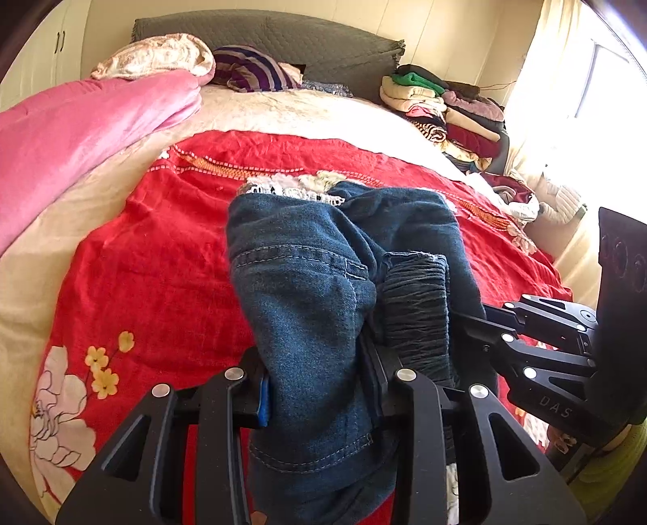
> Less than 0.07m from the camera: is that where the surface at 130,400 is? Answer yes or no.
no
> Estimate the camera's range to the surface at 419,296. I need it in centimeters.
~11.9cm
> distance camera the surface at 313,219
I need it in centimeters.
~11.6cm
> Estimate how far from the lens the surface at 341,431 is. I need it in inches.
~3.4in
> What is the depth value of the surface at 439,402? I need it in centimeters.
~6.1cm
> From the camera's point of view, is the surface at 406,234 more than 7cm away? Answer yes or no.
yes
